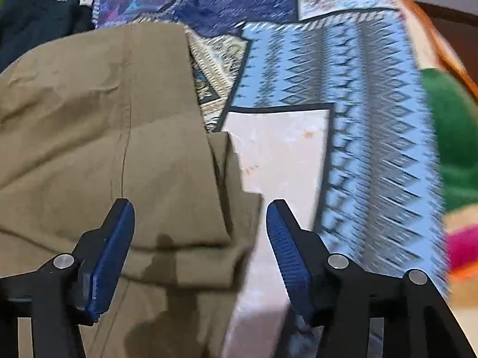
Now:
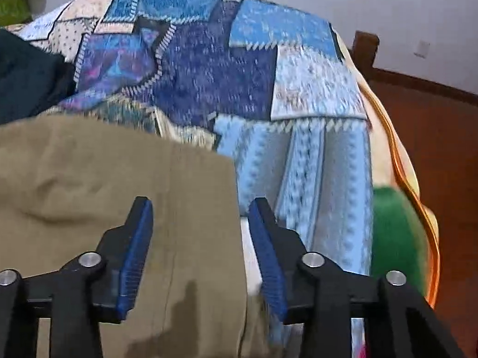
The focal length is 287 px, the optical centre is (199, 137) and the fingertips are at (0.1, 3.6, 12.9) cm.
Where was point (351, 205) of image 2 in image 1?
[401, 86]
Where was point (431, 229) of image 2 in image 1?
out of view
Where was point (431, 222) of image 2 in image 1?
out of view
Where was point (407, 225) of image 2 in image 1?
[463, 105]
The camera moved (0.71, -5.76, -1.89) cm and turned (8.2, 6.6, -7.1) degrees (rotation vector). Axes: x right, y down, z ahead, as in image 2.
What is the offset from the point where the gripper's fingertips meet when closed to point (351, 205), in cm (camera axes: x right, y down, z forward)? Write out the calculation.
Match in image 1: (401, 86)
Lens distortion: too large to triangulate
Estimated depth ≈ 23.2 cm
Right of the camera ≈ 14.0 cm
Down from the camera ≈ 6.3 cm
From the fingertips = (right, down, depth) - fingertips = (14.0, 6.3, 23.2) - (0.1, 3.6, 12.9) = (13.9, 2.7, 10.3) cm
Would closing now pinch that exact spot? no
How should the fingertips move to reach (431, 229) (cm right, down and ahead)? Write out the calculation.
Match in image 1: out of view, so can't triangulate
Estimated depth ≈ 19.2 cm
Right of the camera ≈ 21.7 cm
Down from the camera ≈ 8.7 cm
From the fingertips = (right, down, depth) - fingertips = (21.7, 8.7, 19.2) - (0.1, 3.6, 12.9) = (21.6, 5.1, 6.3) cm
Would closing now pinch that exact spot? no
